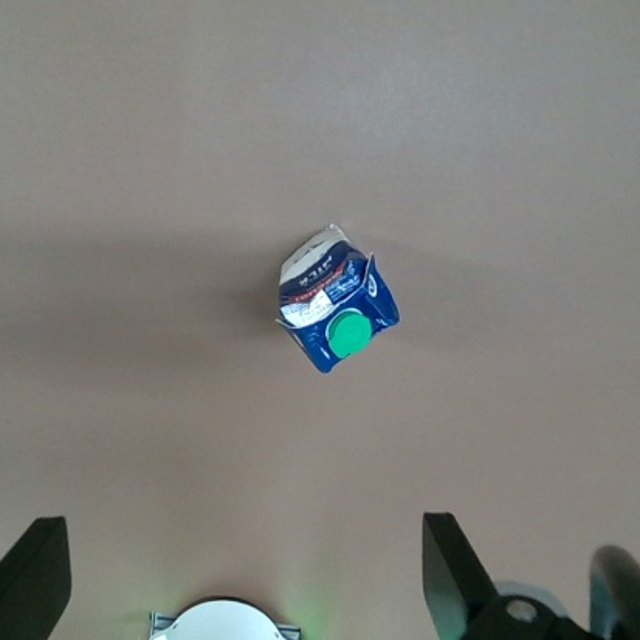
What do the fingertips have to move, sideways, up/down and forward/back, to reach the milk near [333, 312]?
Answer: 5 centimeters right / 2 centimeters up / 28 centimeters forward
